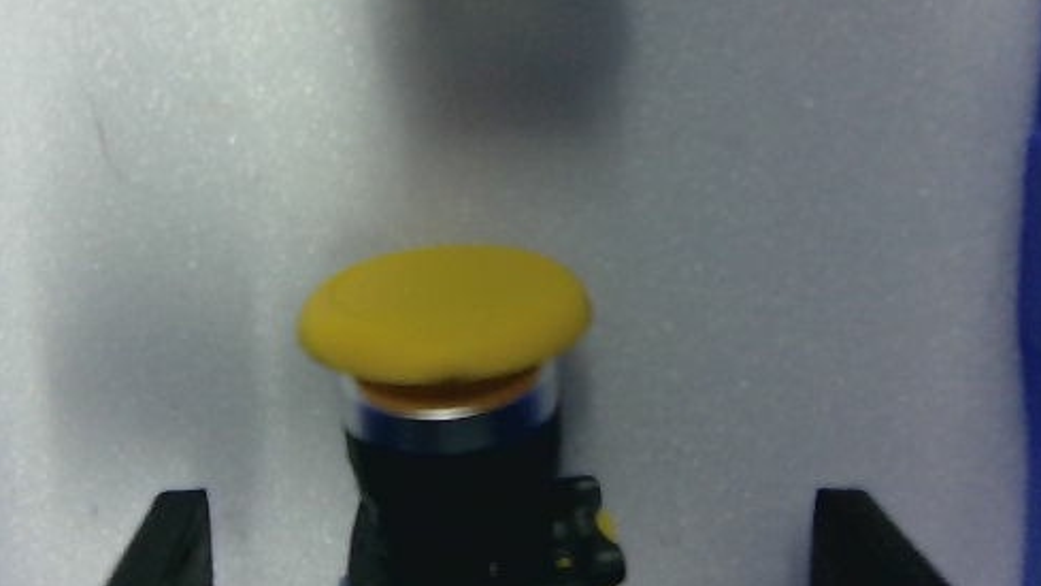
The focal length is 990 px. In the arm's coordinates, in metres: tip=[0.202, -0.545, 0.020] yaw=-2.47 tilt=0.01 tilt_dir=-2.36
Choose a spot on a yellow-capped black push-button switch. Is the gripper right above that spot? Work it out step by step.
Yellow-capped black push-button switch: at (443, 318)
Where the gripper would land: (520, 509)
Error right in the image ≈ -0.012 m
Error up in the image ≈ 0.040 m
Image right, in the arm's axes = (cos(yaw), sin(yaw)) = (cos(-2.47), sin(-2.47)) = (-0.783, -0.622)
Image up, in the arm's axes = (-sin(yaw), cos(yaw)) = (0.622, -0.783)
Move = error right × image right + error up × image up = -0.012 × (-0.783, -0.622) + 0.040 × (0.622, -0.783) = (0.034, -0.024) m
Goal = tip + move = (0.202, -0.545) + (0.034, -0.024) = (0.236, -0.569) m
Distance to move = √(0.034² + (-0.024)²) = 0.042 m
Lined up (within 0.02 m)? 0.042 ≥ 0.02, so no
